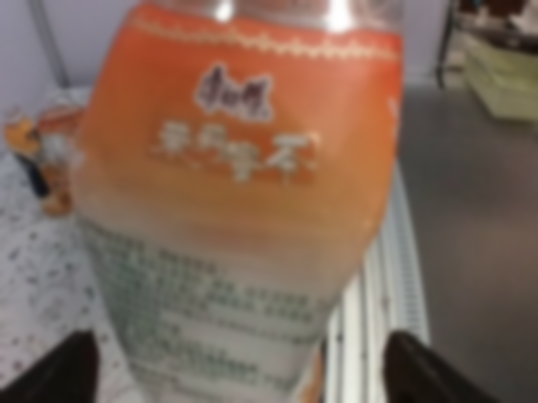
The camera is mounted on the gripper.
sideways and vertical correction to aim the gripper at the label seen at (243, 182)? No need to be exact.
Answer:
0 cm to the right, 6 cm up
